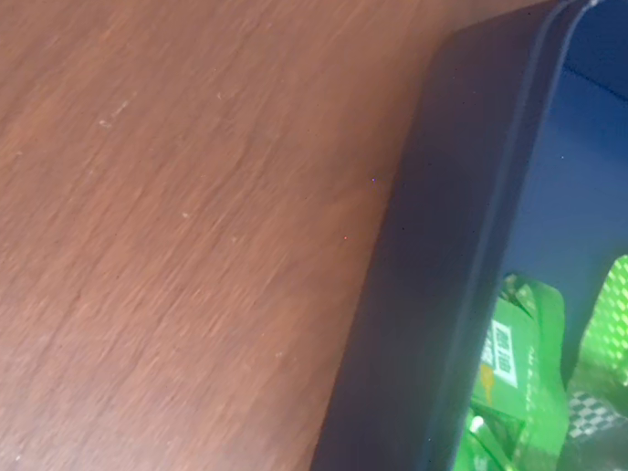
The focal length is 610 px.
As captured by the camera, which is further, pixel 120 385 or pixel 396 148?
pixel 396 148

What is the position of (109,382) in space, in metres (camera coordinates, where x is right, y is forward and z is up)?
(-0.056, 0.177, -0.037)

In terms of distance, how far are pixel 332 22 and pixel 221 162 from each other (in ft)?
0.18

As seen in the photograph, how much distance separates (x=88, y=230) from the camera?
0.17 m

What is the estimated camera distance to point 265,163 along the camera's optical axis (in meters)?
0.18

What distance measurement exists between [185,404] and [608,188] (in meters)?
0.17

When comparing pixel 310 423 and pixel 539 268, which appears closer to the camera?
pixel 310 423

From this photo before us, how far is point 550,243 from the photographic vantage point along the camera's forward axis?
22.5cm

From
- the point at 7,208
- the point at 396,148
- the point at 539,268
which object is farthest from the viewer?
the point at 539,268

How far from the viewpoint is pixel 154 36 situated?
169mm

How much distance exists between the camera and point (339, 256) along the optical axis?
19.7 cm

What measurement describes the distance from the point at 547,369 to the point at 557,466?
29 mm

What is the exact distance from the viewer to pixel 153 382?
0.18 meters

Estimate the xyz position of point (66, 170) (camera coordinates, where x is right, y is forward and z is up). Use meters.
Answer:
(-0.067, 0.166, 0.017)

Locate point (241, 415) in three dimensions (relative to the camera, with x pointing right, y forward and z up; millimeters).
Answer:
(-21, 192, -49)

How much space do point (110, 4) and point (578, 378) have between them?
194 millimetres

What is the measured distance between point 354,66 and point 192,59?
0.05m

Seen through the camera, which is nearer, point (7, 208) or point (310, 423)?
point (7, 208)

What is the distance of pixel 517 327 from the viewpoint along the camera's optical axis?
20.1 cm

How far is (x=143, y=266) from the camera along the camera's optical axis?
177 mm

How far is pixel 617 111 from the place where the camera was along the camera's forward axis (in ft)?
0.75

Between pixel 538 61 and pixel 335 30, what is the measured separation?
0.221ft

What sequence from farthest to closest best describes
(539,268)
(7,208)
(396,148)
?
1. (539,268)
2. (396,148)
3. (7,208)
